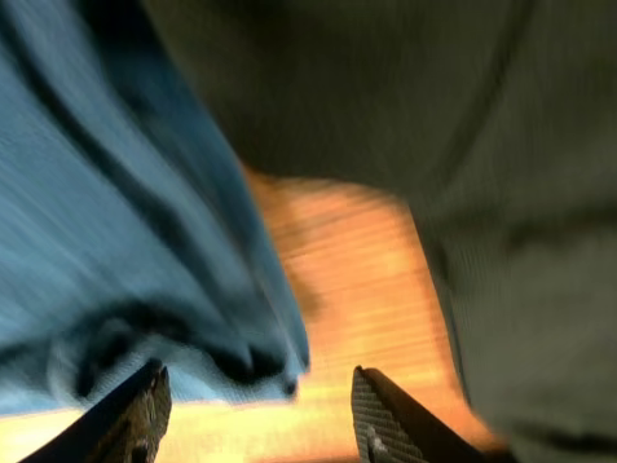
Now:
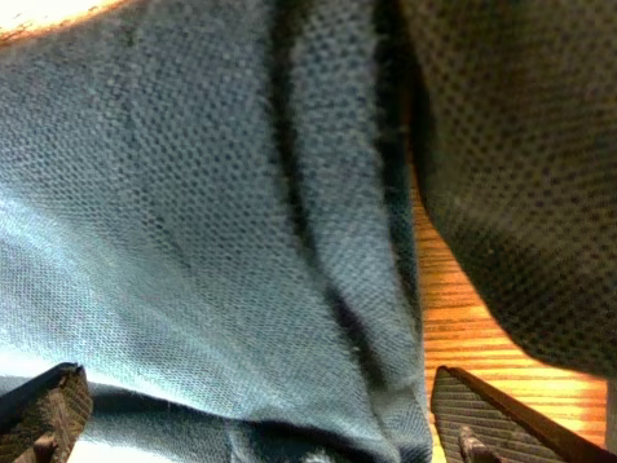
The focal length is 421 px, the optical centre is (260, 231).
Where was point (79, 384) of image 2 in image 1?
on the gripper
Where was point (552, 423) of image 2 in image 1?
on the gripper
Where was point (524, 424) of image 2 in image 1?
on the gripper
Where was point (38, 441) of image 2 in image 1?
on the gripper
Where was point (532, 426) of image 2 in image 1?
on the gripper
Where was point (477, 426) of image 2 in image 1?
on the gripper
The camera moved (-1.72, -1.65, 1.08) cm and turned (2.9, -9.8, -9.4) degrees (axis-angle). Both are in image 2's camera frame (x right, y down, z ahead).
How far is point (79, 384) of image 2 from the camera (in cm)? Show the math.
In image 1: it moves with the camera, so can't triangulate
Depth by eye ≈ 9.4 cm
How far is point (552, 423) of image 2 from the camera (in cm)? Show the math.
In image 1: it moves with the camera, so can't triangulate
Depth by eye ≈ 6.5 cm
